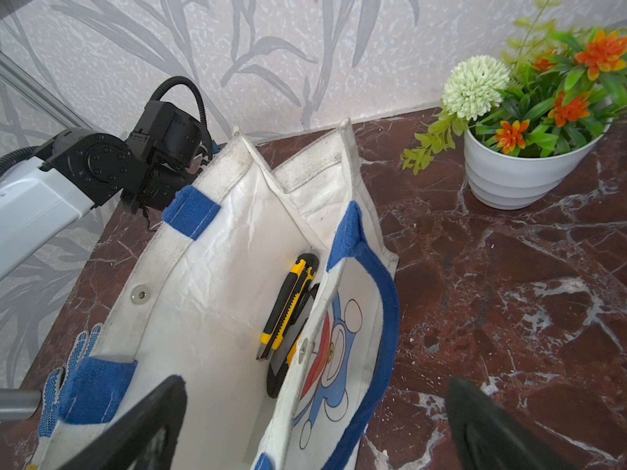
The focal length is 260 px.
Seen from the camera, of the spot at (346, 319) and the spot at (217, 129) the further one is the spot at (217, 129).
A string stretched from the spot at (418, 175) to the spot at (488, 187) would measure 12.2 cm.
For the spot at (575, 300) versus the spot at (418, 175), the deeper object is the spot at (418, 175).
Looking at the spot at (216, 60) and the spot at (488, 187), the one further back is the spot at (216, 60).
